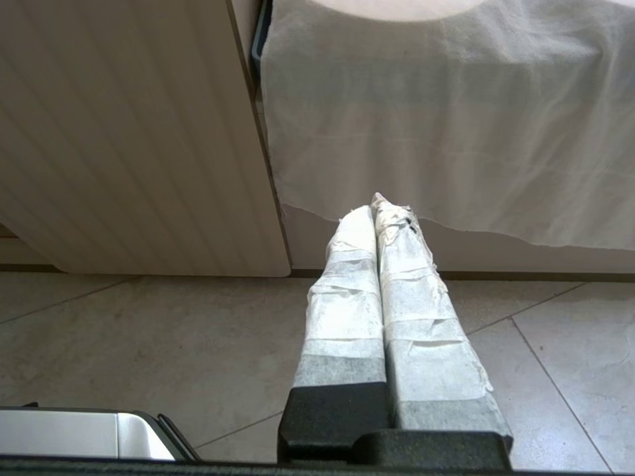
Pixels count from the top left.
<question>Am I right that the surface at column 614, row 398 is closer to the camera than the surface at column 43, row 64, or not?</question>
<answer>no</answer>
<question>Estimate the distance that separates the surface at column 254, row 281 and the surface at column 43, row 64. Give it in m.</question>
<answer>0.470 m</answer>
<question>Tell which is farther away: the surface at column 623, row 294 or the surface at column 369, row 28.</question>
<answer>the surface at column 623, row 294</answer>
